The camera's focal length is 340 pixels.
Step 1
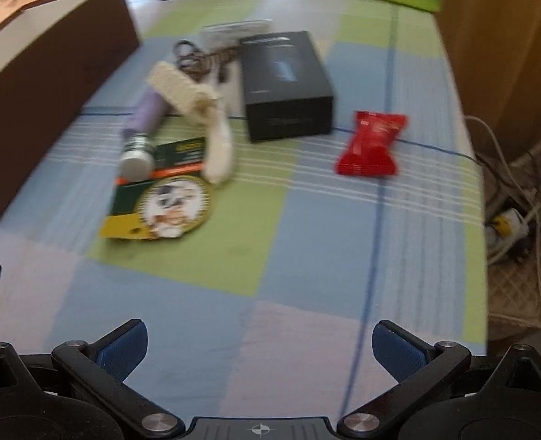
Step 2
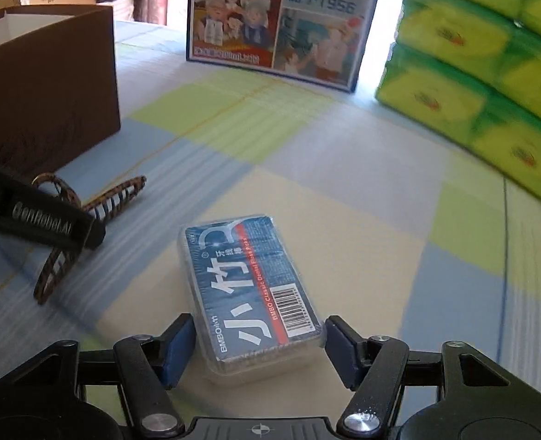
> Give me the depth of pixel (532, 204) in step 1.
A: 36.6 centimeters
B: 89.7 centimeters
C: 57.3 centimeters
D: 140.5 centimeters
C
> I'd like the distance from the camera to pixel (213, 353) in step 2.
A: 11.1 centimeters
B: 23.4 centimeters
A
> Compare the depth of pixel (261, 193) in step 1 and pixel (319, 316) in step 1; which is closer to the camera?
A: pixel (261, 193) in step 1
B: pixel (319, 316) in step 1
B
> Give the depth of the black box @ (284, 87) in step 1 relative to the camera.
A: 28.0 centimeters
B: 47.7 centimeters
A
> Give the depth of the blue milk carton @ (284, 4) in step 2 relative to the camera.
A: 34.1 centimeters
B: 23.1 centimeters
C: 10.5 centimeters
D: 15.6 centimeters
A
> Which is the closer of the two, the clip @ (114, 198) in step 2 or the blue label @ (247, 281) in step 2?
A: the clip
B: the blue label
B
